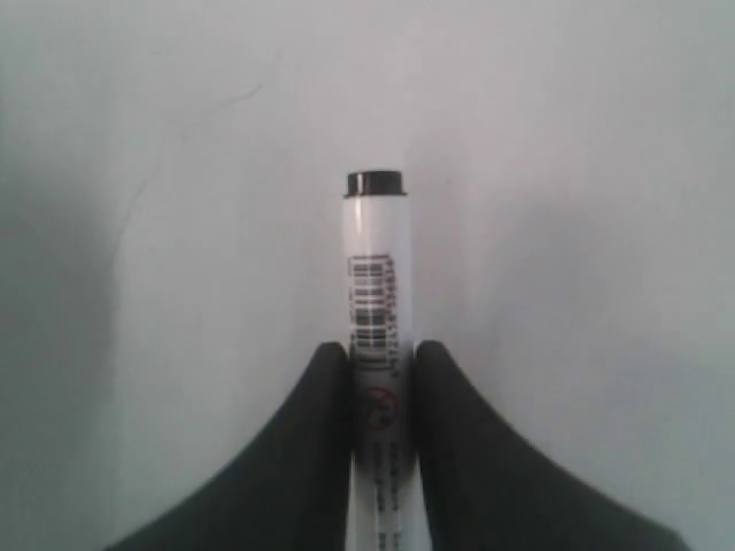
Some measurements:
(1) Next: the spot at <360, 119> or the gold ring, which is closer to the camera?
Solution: I don't see the gold ring anywhere in the frame.
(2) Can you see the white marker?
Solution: Yes.
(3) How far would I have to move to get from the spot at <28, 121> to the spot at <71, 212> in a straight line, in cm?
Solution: It's about 2 cm.
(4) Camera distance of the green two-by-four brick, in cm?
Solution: I can't spot any green two-by-four brick.
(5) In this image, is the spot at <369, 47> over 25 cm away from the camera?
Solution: No.
